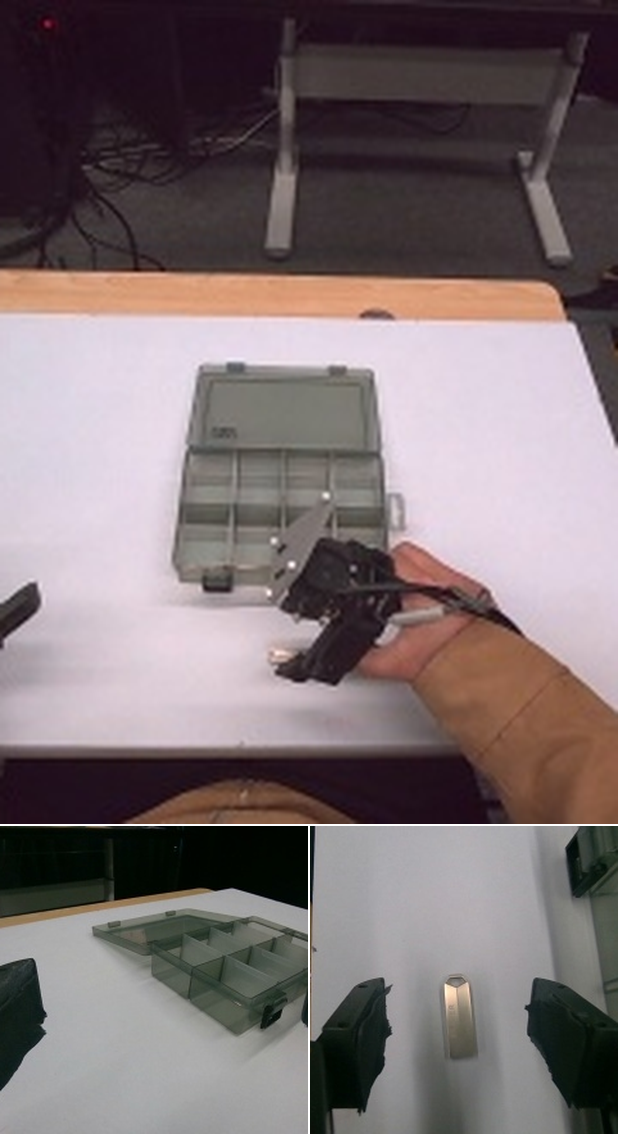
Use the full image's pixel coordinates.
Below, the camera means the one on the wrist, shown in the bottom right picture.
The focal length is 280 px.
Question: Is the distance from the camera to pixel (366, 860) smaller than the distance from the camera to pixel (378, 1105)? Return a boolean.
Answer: False

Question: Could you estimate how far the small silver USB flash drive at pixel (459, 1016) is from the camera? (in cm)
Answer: Maybe 13.1 centimetres.

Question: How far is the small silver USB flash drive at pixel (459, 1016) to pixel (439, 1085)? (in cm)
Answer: Close to 3.4 centimetres.

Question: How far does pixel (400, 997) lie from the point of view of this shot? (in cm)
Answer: About 13.5 centimetres.

